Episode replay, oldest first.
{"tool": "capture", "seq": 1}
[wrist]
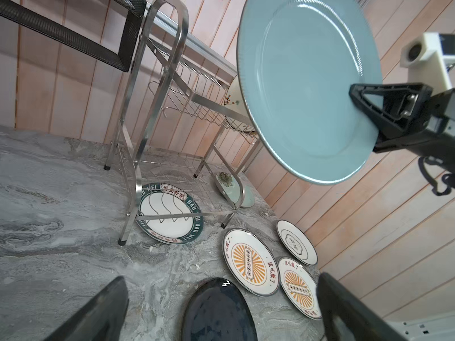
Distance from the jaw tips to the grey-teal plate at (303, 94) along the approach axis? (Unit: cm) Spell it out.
Sixteen centimetres.
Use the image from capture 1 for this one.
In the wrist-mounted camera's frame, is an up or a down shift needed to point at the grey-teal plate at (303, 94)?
Up.
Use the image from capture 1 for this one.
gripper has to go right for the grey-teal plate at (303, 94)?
Yep.
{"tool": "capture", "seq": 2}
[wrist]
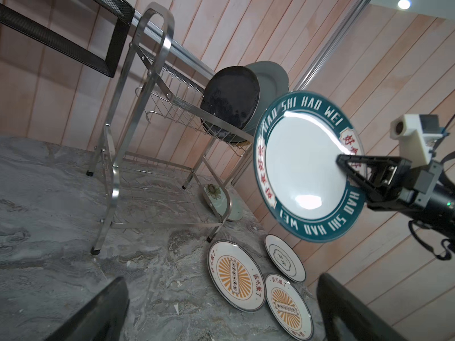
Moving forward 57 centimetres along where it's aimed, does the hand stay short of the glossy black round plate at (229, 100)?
Nope.
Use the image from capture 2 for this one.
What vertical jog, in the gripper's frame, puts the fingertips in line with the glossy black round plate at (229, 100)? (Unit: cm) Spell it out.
Up three centimetres.
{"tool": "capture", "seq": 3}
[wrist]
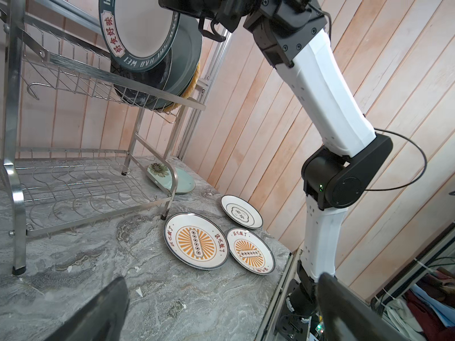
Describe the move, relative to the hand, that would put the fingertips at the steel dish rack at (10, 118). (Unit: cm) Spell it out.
Left twenty-nine centimetres, then up four centimetres, then forward twenty-one centimetres.
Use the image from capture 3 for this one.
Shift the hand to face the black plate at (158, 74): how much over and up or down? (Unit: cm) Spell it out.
Left twelve centimetres, then up nine centimetres.
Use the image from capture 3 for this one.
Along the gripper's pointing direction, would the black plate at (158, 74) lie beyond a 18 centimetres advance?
Yep.
